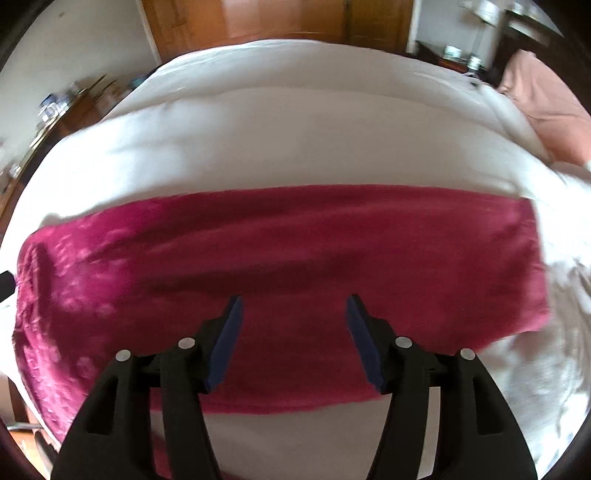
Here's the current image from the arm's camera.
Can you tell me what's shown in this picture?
A black two-fingered gripper is held over a dark pink cloth spread across a bed with white bedding.
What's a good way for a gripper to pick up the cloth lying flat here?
Pinch an edge or corner
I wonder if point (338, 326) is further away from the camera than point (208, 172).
no
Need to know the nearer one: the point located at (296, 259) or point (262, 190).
the point located at (296, 259)
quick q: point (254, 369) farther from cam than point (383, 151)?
no
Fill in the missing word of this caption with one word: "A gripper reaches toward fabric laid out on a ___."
bed
